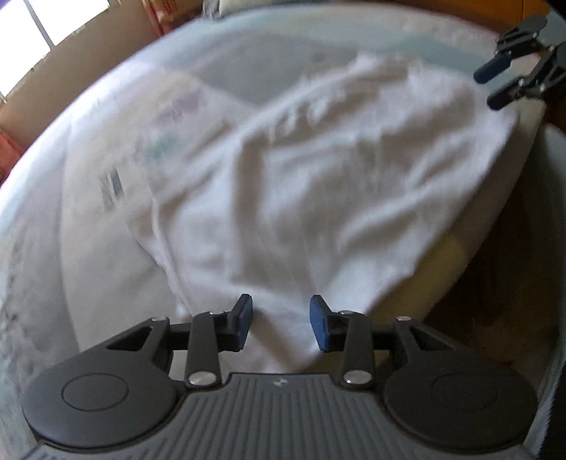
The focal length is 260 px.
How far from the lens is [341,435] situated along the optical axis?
4.2cm

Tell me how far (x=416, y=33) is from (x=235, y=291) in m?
0.62

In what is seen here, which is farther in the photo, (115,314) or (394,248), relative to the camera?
(115,314)

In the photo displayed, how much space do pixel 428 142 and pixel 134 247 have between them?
327 mm

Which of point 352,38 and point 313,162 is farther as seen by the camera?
point 352,38

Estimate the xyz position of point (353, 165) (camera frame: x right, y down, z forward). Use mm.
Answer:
(64, -64, 220)

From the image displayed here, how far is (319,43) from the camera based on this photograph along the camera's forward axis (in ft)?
1.37

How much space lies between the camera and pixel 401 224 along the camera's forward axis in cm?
19.4

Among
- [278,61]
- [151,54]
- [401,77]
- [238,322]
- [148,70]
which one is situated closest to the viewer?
[238,322]

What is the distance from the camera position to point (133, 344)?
0.08 m

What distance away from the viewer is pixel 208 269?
202 millimetres

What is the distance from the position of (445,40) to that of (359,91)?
36.9 cm

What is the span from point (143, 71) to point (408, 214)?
890 mm

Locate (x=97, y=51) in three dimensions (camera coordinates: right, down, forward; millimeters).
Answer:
(-1587, -1625, 1439)

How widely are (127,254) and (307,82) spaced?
1.069 feet

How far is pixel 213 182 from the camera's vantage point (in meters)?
0.25

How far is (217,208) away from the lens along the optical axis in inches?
8.90

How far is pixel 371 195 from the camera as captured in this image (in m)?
0.21

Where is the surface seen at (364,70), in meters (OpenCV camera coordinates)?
(0.115, -0.230, 0.297)

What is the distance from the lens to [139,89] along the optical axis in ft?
1.79

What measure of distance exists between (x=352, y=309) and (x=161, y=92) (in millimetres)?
567

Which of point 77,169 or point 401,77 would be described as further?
point 77,169

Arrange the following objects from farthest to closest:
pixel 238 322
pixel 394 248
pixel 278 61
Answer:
pixel 278 61 → pixel 394 248 → pixel 238 322
